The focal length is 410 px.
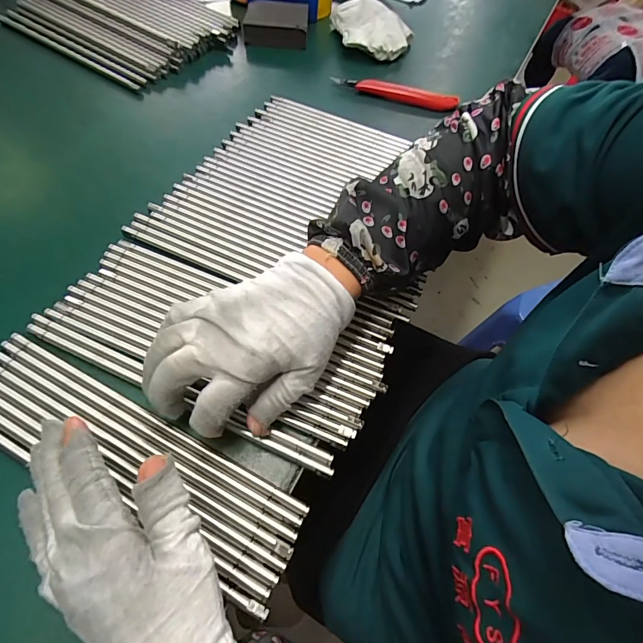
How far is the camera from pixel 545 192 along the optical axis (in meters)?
0.263

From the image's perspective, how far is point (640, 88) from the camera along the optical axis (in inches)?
9.13

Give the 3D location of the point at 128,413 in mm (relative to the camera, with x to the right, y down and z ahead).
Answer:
(-130, 62, 276)

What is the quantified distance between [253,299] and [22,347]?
0.176 metres

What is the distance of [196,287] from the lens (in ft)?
1.092

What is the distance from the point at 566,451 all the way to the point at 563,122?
7.88 inches

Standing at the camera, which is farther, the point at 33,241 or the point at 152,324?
the point at 33,241

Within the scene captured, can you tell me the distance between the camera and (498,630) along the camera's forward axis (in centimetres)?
19.4

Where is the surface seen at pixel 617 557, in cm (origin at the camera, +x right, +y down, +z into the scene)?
(9.9, 7.9, 14.0)

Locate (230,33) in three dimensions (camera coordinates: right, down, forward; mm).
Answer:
(-117, -370, 525)

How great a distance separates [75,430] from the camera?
22.0cm

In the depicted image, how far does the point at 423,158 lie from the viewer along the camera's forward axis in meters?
0.290

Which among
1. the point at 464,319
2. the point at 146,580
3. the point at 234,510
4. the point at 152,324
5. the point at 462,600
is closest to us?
the point at 146,580

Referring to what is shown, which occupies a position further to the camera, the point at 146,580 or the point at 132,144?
the point at 132,144

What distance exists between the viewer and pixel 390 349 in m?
0.314

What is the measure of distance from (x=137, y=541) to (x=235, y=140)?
14.73 inches

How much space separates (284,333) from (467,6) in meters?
0.671

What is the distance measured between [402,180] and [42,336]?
28.2 cm

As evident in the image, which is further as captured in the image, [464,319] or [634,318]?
[464,319]

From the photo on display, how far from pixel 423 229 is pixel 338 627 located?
1.256 feet

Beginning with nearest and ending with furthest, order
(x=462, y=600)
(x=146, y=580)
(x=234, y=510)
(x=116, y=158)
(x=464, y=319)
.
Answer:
(x=146, y=580) → (x=462, y=600) → (x=234, y=510) → (x=116, y=158) → (x=464, y=319)

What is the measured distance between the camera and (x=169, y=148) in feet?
1.387

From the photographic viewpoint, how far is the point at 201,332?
0.821 feet
